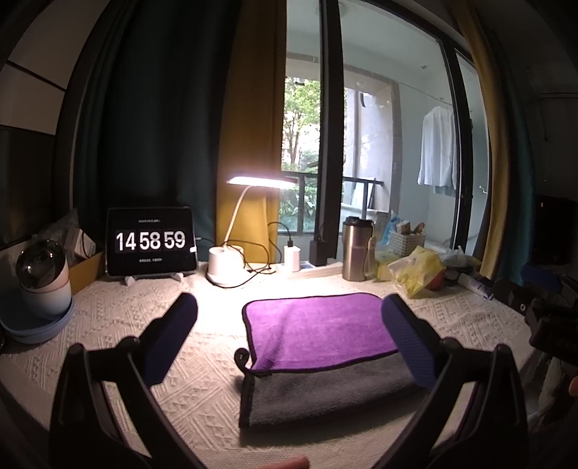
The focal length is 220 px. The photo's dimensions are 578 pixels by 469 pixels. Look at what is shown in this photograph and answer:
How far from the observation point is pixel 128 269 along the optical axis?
429mm

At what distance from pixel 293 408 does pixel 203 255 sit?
0.512 m

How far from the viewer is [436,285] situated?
1.517 ft

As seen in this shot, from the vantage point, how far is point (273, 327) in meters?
0.338

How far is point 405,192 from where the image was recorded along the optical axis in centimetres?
227.0

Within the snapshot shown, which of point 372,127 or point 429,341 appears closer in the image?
point 429,341

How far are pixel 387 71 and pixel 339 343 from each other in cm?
285.6

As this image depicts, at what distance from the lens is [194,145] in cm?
51.2

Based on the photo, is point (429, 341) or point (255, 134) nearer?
point (429, 341)

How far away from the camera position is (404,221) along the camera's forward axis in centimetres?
63.0

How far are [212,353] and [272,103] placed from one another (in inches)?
22.18

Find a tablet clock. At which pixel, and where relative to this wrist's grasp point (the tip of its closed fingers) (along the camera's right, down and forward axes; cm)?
(150, 241), offset (-34.3, -1.4, 35.1)

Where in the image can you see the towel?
[318, 336]

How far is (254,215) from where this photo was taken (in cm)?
56.7

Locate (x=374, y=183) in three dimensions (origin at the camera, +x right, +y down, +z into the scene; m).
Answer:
(1.057, -0.595, 2.488)

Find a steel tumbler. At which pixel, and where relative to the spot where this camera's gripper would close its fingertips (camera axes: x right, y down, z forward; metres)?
[356, 249], offset (0.174, 0.007, 0.410)

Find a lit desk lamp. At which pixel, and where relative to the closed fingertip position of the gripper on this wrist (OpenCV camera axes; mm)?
(231, 260), offset (-138, 33, 402)

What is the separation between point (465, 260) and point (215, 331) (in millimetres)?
662

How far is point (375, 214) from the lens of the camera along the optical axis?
2347 millimetres

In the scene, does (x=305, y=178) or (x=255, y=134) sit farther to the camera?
(x=305, y=178)

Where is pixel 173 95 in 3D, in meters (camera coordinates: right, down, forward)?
(-0.308, -0.372, 0.453)
